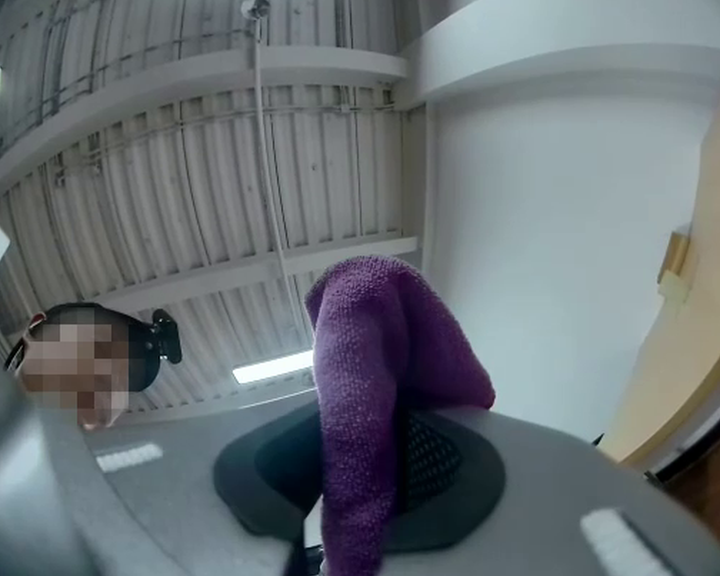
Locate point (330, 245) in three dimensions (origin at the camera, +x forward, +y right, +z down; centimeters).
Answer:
(186.0, -25.7, -37.4)

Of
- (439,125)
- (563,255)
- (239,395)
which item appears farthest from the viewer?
(239,395)

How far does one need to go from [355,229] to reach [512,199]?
1333mm

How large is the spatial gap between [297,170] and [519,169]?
1594 mm

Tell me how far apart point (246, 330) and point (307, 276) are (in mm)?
838

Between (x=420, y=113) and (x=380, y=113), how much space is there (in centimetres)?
35.9

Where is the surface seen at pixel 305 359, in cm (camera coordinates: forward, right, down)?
(176.1, -46.5, 60.4)

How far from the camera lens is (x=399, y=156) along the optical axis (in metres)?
1.83

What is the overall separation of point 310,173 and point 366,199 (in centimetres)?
55.4

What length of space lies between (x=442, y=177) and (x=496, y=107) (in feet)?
2.31

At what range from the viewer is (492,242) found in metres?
1.37

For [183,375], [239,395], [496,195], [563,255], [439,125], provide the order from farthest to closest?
[239,395]
[183,375]
[439,125]
[496,195]
[563,255]

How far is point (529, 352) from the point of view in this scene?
4.147ft

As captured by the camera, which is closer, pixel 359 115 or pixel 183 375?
pixel 359 115

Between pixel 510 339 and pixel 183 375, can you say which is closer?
pixel 510 339

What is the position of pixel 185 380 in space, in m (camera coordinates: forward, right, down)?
(1.969, -1.974, 1.056)

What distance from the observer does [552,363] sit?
1.10 meters

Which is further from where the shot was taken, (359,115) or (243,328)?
(243,328)

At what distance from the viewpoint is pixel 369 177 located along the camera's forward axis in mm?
1836

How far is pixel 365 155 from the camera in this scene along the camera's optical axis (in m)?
1.73

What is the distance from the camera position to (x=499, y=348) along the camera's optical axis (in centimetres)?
151.7

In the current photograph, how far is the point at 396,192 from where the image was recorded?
1.98 meters

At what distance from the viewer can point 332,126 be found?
5.014ft
